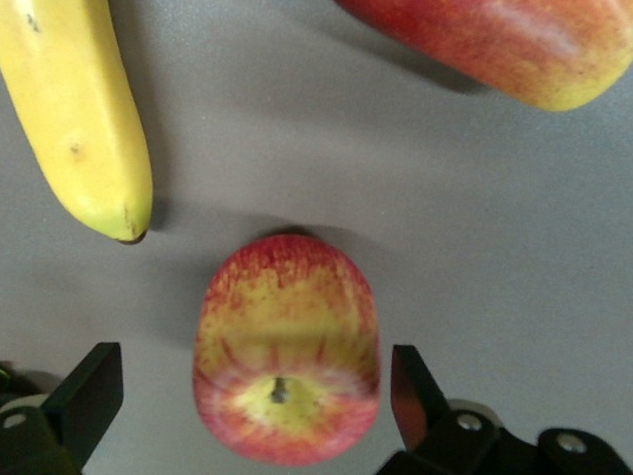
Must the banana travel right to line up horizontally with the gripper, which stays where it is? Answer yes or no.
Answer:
Yes.
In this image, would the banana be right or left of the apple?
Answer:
Left.
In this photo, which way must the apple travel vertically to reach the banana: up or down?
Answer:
Up.
